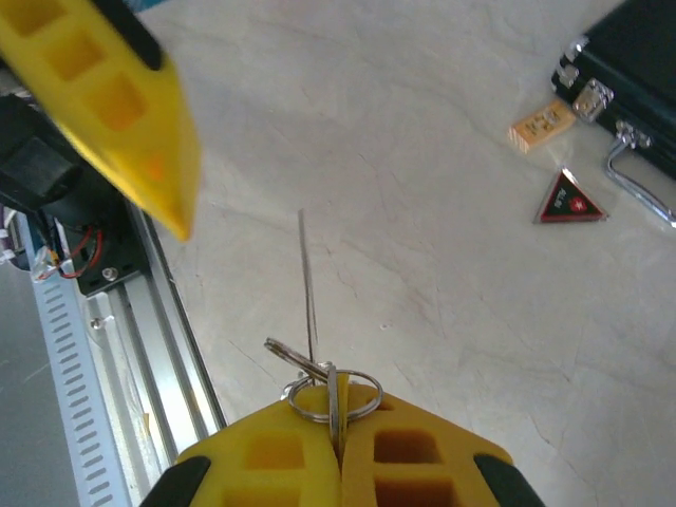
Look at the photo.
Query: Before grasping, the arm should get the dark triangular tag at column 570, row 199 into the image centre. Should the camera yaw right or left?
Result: right
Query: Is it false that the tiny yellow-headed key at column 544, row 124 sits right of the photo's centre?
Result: no
